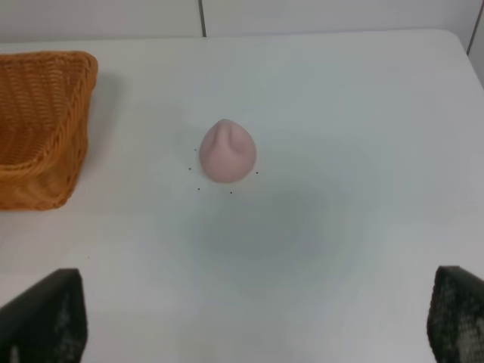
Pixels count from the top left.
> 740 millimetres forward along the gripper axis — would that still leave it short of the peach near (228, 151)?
No.
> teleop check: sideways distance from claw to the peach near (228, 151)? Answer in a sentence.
The sideways correction needed to align the end effector with the peach near (228, 151) is 16 millimetres to the left.
